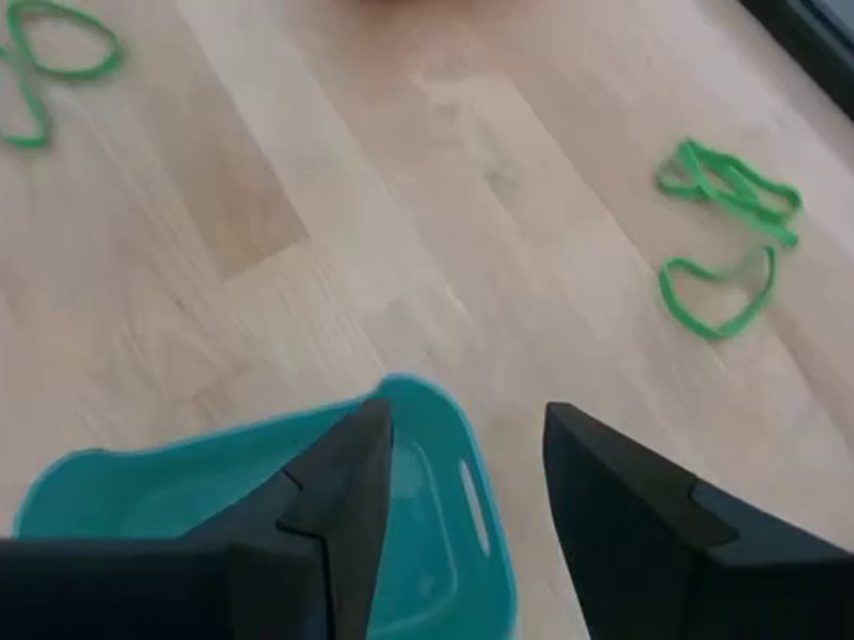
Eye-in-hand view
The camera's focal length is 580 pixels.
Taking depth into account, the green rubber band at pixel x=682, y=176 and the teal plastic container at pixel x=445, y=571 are 23.2 cm apart.
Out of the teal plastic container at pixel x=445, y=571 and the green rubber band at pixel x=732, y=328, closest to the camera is the teal plastic container.
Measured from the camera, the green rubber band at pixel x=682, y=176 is 30.5 cm away.
